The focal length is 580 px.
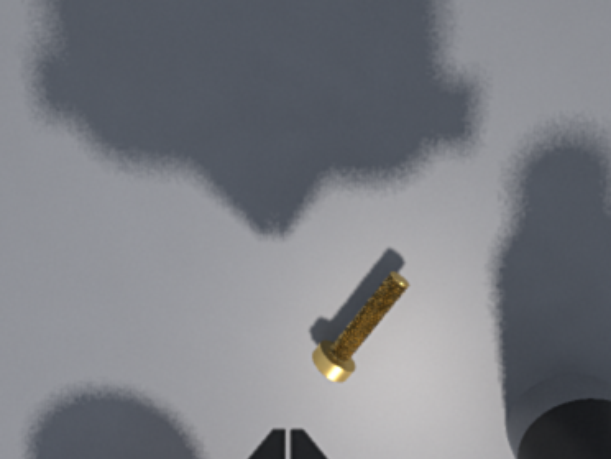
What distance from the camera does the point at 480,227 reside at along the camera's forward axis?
0.195 meters

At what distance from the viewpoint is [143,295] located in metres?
0.210

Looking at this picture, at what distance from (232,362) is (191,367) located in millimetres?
16

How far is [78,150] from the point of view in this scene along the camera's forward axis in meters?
0.195

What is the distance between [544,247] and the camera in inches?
7.73

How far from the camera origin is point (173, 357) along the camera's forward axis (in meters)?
0.218

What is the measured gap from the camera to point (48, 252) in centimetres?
20.7

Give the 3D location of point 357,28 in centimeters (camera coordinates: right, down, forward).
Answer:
(1.6, -6.1, 17.8)

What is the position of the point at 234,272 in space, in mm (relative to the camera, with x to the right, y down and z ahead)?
(-25, 15, 206)

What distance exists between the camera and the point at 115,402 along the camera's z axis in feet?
0.741

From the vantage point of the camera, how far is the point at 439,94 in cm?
18.2
